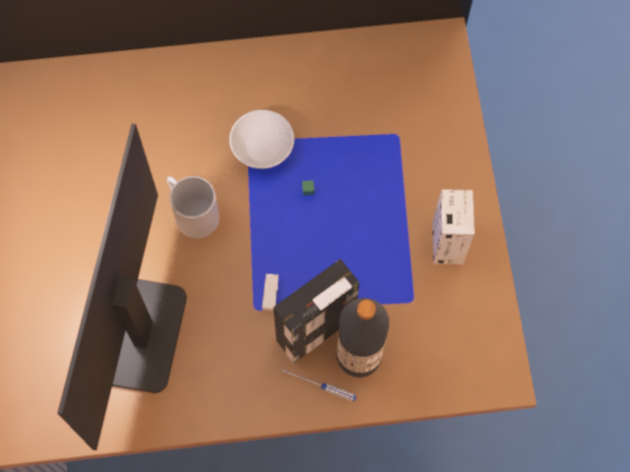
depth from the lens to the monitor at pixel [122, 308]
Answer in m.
2.00 metres.

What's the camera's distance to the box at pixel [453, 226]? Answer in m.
2.16 metres.

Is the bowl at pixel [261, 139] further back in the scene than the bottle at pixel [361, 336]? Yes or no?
Yes.

